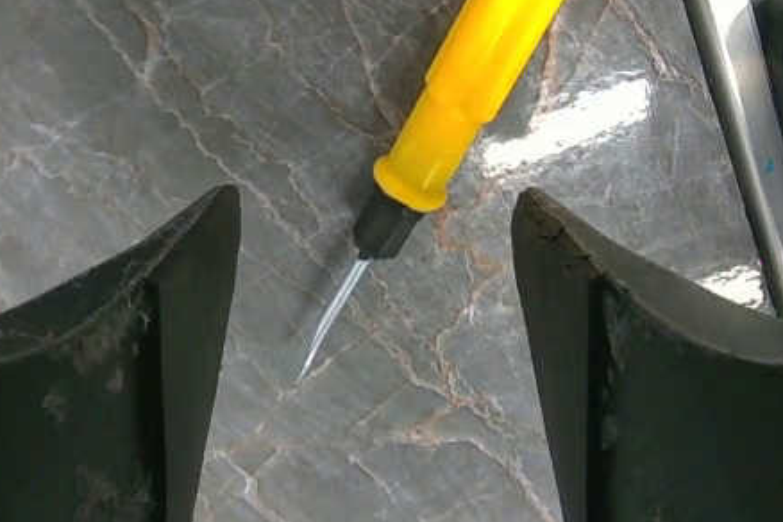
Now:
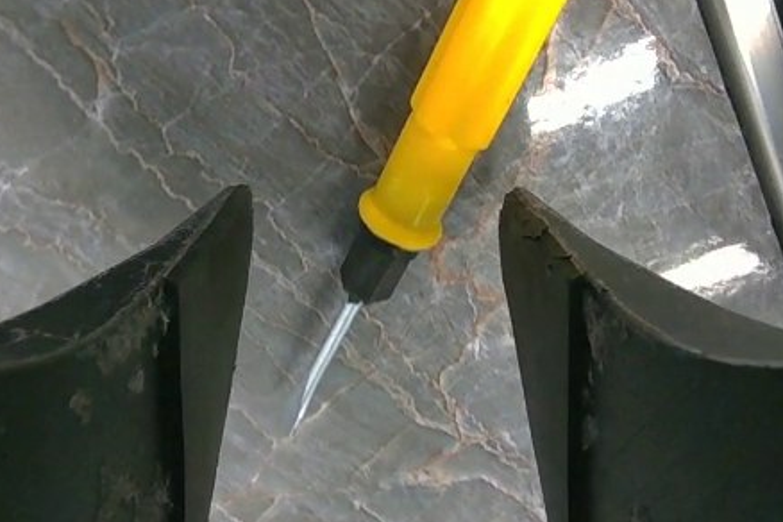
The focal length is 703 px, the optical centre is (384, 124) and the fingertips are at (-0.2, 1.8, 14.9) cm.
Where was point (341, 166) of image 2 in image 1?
[359, 134]
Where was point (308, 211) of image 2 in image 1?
[326, 175]
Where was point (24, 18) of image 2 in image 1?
out of view
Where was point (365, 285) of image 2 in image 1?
[375, 241]
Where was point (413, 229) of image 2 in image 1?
[422, 191]
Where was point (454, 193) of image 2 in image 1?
[460, 163]
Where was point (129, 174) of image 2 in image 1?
[168, 131]
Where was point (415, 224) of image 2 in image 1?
[424, 187]
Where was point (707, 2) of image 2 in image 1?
[693, 4]
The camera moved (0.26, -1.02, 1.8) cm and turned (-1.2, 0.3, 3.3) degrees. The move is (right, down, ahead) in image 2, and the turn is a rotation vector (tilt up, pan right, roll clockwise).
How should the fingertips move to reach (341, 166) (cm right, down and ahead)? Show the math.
Match in image 1: (359, 134)
Lens distortion: small
Corrected for the turn = (359, 134) rotated by (1.2, -0.3, -3.3) degrees = (356, 121)
Disparity in y = 121 - 166 = -45 px
Pixels from centre = 121 - 124 = -3 px
Depth = (focal length * move down - pixels from centre * move ahead) / disparity = (703 * (-1.02) - (-3) * 1.8) / (-45) = (-717.06 - (-5.4)) / (-45) = -711.66 / (-45) = 15.8 cm
Right of the camera = (x - centre x) * depth / focal length = (341 - 384) * 15.8 / 703 = -1.0 cm
Down from the camera = (y - centre y) * depth / focal length = (166 - 124) * 15.8 / 703 = 0.9 cm
Offset = (right, down, depth) - fingertips = (-1.0, 0.9, 15.8) - (-0.2, 1.8, 14.9) = (-0.8, -0.9, 0.9) cm
Between the fingers? maybe
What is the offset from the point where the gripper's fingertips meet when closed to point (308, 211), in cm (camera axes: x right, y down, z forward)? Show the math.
Match in image 1: (326, 175)
Lens distortion: small
Corrected for the turn = (326, 175) rotated by (1.2, -0.3, -3.3) degrees = (325, 164)
Disparity in y = 164 - 211 = -47 px
Pixels from centre = 164 - 124 = 40 px
Depth = (focal length * move down - pixels from centre * move ahead) / disparity = (703 * (-1.02) - 40 * 1.8) / (-47) = (-717.06 - 72) / (-47) = -789.06 / (-47) = 16.8 cm
Right of the camera = (x - centre x) * depth / focal length = (308 - 384) * 16.8 / 703 = -1.8 cm
Down from the camera = (y - centre y) * depth / focal length = (211 - 124) * 16.8 / 703 = 2.1 cm
Offset = (right, down, depth) - fingertips = (-1.8, 2.1, 16.8) - (-0.2, 1.8, 14.9) = (-1.6, 0.3, 1.9) cm
Between the fingers? maybe
